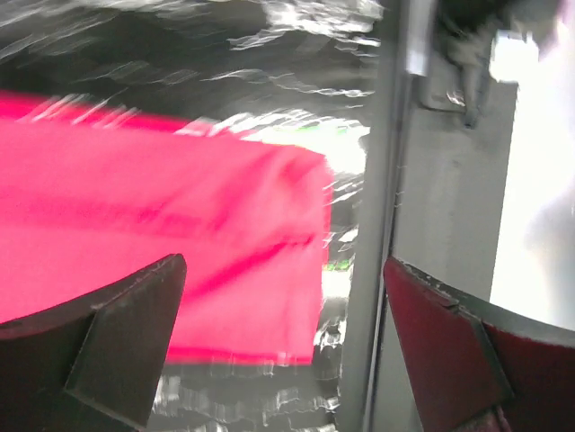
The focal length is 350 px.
I need the depth offset of the spot at [140, 228] relative to the spot at [449, 297], please.
A) 116 mm B) 233 mm
B)
I need the depth offset of the spot at [383, 409] relative to the spot at [388, 106], please.
A) 31 mm B) 54 mm
B)
Camera distance of the spot at [395, 135]?
A) 744 mm B) 1598 mm C) 347 mm D) 3433 mm
C)
Measure the straight-line distance from the spot at [383, 409] to the spot at [395, 135].
A) 303 mm B) 553 mm
A)
What distance is there between the spot at [388, 106] and the spot at [140, 228]?
A) 266 mm B) 454 mm
A)
Give an estimate of the distance between the spot at [200, 229] and the spot at [492, 126].
A) 310 mm B) 561 mm
A)
